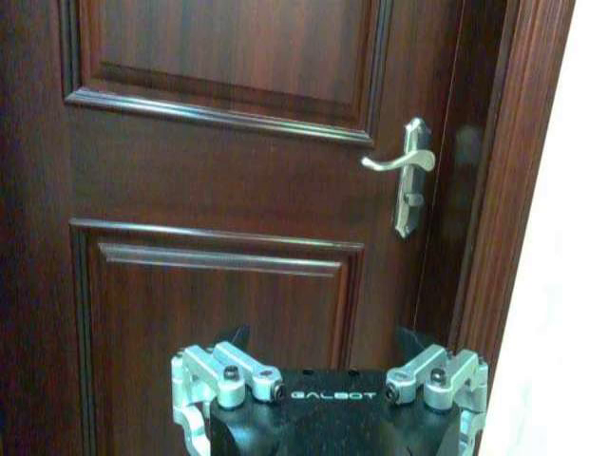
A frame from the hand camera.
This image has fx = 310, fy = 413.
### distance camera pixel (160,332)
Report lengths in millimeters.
I'd say 498 millimeters.

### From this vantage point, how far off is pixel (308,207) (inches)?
I'd estimate 19.5 inches.

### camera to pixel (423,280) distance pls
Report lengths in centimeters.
53.5 centimeters from the camera.

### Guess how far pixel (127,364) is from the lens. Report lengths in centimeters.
50.0 centimeters or so.

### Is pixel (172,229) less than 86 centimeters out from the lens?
yes

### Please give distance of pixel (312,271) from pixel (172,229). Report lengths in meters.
They're about 0.225 meters apart.

